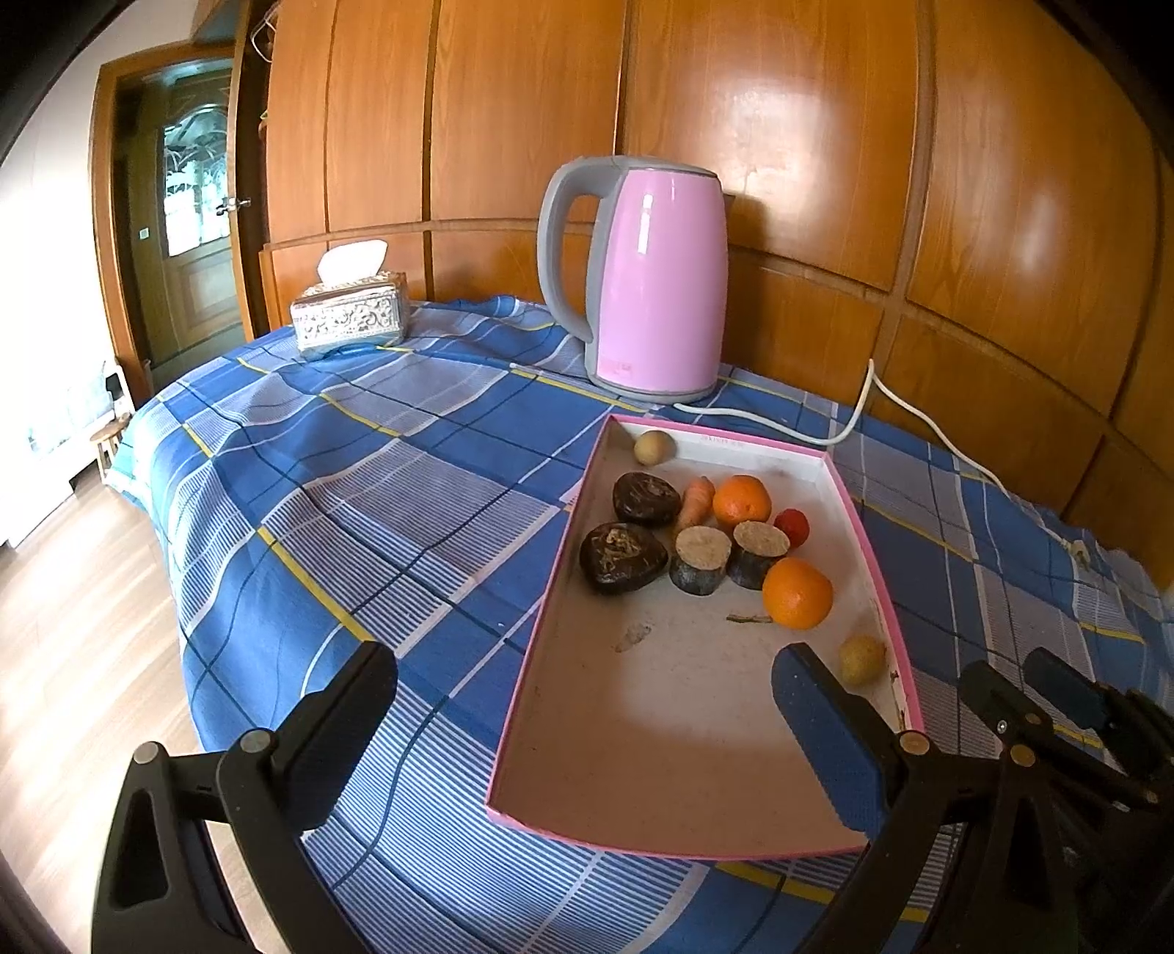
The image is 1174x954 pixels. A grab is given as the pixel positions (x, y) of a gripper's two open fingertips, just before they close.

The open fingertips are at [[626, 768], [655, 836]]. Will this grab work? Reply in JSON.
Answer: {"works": false, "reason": "too_narrow"}

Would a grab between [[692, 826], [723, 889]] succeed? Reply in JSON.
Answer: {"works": true}

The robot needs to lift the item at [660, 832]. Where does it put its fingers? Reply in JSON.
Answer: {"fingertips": [[461, 740], [583, 706]]}

